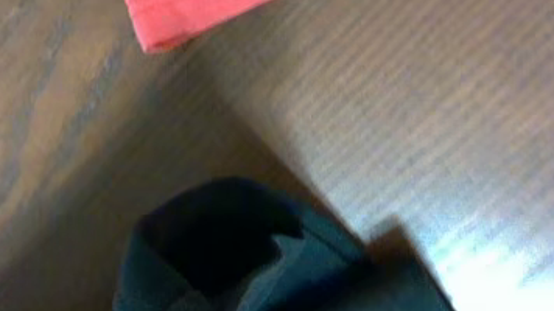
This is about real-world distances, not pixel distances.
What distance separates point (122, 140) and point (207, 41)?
0.181 feet

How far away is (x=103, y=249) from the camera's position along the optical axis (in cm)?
22.1

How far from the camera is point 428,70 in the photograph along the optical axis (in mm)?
197

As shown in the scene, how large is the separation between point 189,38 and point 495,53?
0.366 ft

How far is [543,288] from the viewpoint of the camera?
21.2 centimetres

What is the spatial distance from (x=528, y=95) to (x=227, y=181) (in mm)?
115

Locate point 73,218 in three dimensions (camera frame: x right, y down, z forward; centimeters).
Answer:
(-9.2, 2.8, 21.8)

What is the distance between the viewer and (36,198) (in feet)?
0.71

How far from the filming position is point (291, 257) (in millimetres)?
209

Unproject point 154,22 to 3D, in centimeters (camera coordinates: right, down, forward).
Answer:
(-4.7, -5.1, 19.3)

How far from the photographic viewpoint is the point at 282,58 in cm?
19.9

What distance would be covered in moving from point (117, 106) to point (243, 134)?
0.05 m

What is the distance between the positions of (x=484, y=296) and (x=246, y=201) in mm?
104

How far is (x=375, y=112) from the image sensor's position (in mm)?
201

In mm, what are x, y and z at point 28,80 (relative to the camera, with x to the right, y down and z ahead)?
(-106, -33, 206)

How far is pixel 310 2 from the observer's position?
194mm

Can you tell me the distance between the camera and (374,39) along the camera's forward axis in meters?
0.20

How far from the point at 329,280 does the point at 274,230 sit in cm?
3.2
